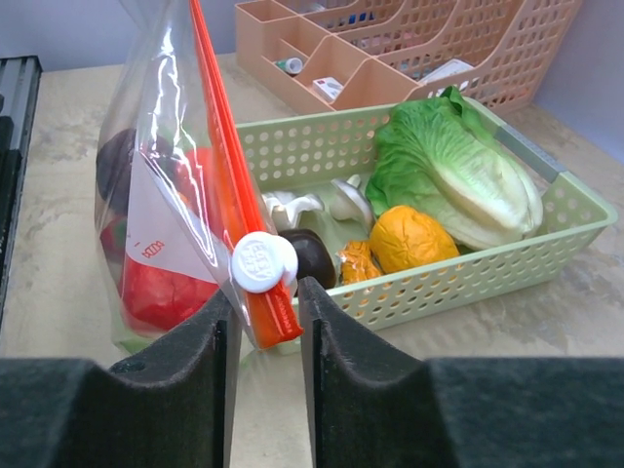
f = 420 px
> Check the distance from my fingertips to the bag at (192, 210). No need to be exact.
Approx. 4 cm
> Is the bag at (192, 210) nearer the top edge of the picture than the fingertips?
Yes
